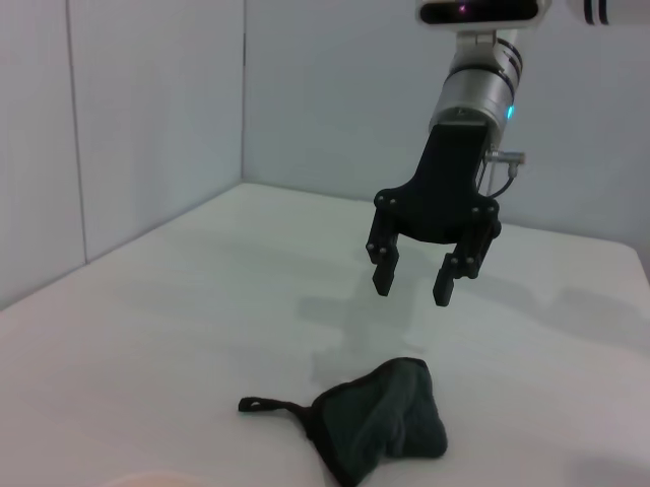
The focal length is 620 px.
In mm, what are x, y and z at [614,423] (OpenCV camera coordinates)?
(228, 137, 481)

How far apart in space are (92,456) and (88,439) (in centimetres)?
1.6

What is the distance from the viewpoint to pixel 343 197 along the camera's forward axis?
973 millimetres

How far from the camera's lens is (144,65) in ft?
2.334

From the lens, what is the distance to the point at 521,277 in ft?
2.404

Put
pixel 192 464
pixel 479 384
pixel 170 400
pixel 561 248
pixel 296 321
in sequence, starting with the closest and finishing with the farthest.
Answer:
pixel 192 464
pixel 170 400
pixel 479 384
pixel 296 321
pixel 561 248

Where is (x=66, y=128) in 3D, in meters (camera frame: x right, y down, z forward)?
(-0.247, -0.116, 0.612)

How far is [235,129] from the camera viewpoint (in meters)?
0.955

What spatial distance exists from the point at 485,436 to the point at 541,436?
0.042 metres

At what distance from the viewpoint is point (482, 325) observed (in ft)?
2.014

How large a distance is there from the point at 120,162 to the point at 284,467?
0.428 m

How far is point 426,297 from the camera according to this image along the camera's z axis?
2.169 ft

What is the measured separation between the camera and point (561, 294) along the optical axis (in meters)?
0.694

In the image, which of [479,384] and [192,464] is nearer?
[192,464]

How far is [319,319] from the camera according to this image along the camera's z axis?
600 millimetres

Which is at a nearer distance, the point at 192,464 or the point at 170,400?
the point at 192,464

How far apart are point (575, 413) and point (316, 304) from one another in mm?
256

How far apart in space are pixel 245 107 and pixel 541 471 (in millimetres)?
710

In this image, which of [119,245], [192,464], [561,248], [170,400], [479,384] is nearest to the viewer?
[192,464]

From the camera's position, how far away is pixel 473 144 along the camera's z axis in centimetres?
45.4

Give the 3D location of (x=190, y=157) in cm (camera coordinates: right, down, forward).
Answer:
(-17.4, -12.1, 84.3)

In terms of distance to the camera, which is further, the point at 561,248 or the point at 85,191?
the point at 561,248

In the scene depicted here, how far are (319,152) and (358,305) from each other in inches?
15.31
